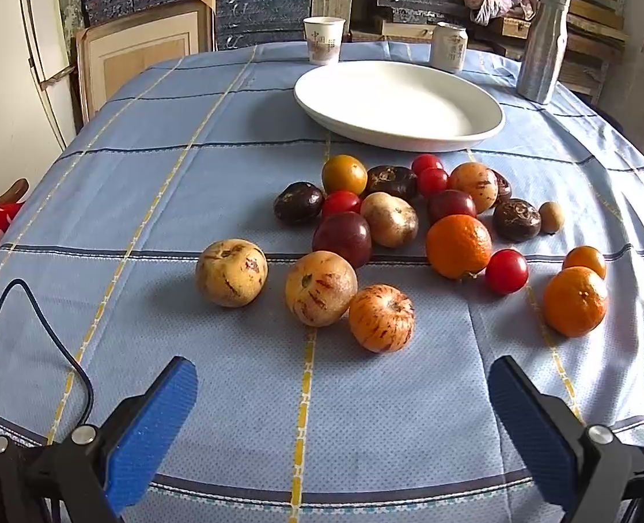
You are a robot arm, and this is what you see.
1. What's the distance from my viewpoint to the spot at <499, 396>? Use a full sentence.
The range from the camera to the spot at <499, 396> is 9.8 cm.
2. what is distance of the spot at <136, 48> to the camera
Use a full sentence.
The camera sees the spot at <136, 48> at a depth of 110.0 cm.
3. What depth would a depth sensor at the camera report for the spot at <512, 116>? Use a full sentence.
The photo places the spot at <512, 116> at a depth of 43.9 cm.
